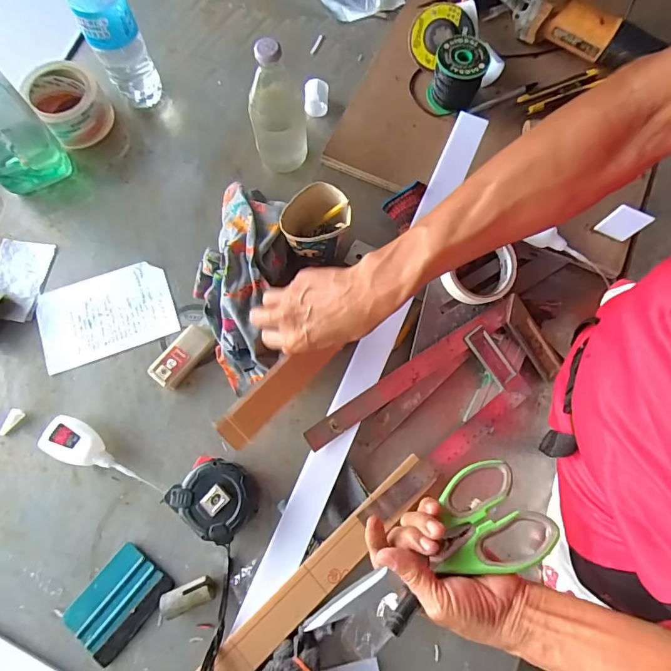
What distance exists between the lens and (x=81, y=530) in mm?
500

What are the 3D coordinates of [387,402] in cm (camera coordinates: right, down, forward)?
(6.1, 7.8, 52.6)

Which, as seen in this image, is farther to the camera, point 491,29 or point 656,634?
point 491,29

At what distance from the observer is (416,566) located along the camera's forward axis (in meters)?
0.37

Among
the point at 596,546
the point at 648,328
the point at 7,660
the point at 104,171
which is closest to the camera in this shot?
the point at 648,328

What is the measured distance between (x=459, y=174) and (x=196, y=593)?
579 millimetres

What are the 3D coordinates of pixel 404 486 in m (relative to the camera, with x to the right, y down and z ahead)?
(0.077, 0.169, 0.503)

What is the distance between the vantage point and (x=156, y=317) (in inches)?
22.42

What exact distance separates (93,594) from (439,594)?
0.36 meters

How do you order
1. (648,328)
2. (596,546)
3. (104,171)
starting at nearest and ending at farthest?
(648,328) → (596,546) → (104,171)

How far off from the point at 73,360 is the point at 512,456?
0.55m

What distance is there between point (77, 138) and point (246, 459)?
1.635 feet

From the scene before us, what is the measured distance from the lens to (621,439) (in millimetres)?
318

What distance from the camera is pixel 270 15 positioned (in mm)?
703

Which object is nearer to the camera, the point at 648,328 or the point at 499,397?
the point at 648,328

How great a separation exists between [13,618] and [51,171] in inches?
20.98

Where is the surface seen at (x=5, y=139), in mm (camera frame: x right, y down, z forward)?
(-399, -236, 542)

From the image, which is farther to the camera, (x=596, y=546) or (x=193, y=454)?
(x=193, y=454)

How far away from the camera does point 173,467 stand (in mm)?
517

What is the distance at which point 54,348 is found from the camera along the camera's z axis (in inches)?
21.78

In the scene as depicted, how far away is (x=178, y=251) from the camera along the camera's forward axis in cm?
59.0

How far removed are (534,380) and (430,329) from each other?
14.4 centimetres

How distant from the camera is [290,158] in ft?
1.99
